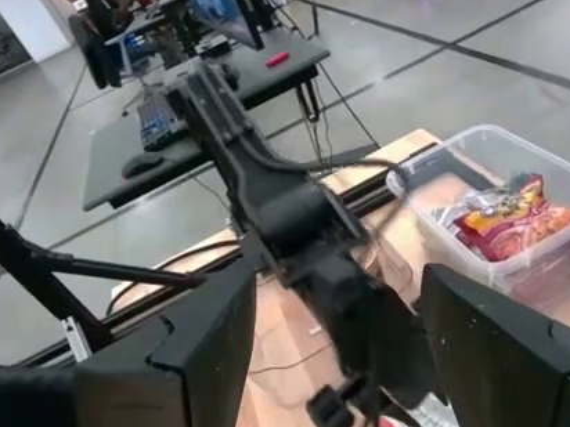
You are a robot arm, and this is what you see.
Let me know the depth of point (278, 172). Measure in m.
0.41 meters
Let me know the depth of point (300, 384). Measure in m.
0.63 meters
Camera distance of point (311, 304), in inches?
14 inches
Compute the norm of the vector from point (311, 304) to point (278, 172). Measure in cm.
12 centimeters
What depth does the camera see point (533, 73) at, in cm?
263 centimeters
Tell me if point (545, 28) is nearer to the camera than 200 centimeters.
nope
